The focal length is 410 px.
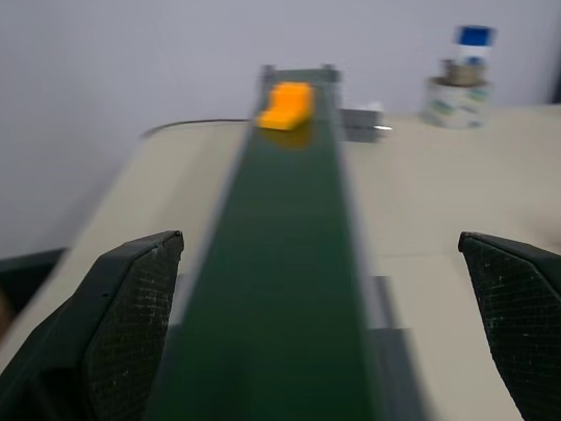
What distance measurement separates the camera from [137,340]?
0.245 ft

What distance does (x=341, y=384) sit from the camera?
0.14 m

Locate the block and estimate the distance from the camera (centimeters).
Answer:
(284, 105), 38.4 centimeters

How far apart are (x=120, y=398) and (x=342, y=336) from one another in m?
0.10

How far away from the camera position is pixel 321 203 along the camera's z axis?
24.9cm

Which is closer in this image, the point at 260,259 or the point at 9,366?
the point at 9,366

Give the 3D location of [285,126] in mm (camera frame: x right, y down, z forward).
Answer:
(5, -75, 368)

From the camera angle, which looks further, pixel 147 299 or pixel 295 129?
pixel 295 129

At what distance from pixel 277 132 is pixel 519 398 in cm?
31.0

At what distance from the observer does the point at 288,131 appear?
0.37 metres

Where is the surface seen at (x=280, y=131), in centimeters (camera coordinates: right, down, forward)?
(0.0, -7.0, 37.0)

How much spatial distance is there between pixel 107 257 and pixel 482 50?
0.62m

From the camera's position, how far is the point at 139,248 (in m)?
0.09

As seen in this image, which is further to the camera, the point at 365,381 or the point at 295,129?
the point at 295,129

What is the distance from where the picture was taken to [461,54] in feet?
1.86

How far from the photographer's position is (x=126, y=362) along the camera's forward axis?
0.228 ft

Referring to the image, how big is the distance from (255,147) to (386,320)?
0.672ft

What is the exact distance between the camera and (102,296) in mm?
68
